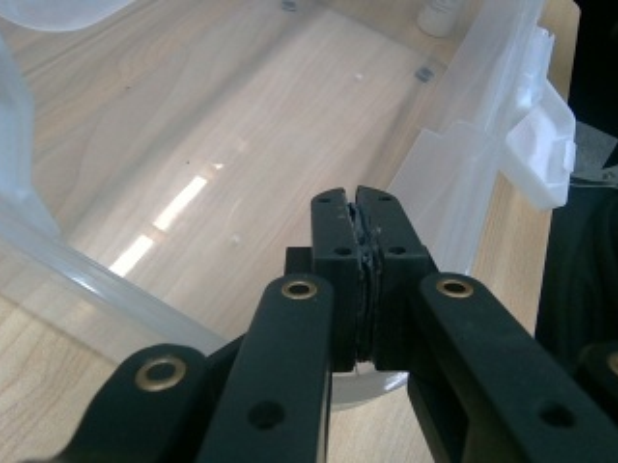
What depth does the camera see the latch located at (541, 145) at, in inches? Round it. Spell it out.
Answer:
eight inches
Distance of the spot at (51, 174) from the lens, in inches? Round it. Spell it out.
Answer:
eight inches
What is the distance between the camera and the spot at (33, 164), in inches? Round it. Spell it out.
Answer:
eight inches
